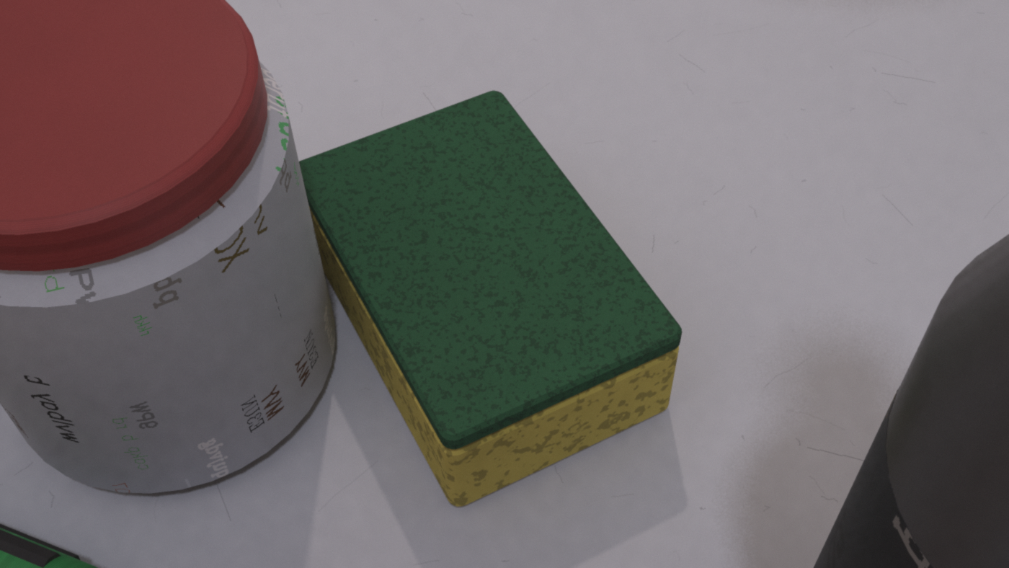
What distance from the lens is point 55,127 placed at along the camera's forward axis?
23.0 cm

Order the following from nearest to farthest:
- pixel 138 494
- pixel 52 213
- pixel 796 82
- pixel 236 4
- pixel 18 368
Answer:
pixel 52 213, pixel 18 368, pixel 138 494, pixel 796 82, pixel 236 4

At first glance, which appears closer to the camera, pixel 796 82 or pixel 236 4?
pixel 796 82

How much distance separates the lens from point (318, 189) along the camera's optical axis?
31.1 centimetres

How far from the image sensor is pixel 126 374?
0.814ft

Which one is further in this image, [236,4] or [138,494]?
[236,4]

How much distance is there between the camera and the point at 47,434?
0.273m

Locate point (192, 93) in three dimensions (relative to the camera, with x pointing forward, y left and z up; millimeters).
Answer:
(235, 64, 39)

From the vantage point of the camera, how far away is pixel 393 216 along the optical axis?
1.001 feet

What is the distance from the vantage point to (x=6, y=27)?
9.80 inches

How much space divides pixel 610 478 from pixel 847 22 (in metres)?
0.203

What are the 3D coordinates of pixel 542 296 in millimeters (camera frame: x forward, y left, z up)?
(288, -10, -3)

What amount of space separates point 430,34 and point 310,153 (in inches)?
2.72

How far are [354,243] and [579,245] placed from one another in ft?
0.193

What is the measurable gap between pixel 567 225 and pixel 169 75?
11.1cm

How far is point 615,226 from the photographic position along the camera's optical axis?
0.349 meters

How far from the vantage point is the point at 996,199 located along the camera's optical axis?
354 millimetres

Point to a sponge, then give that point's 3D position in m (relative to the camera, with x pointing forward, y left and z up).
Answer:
[487, 294], at (0.289, 0.004, -0.003)
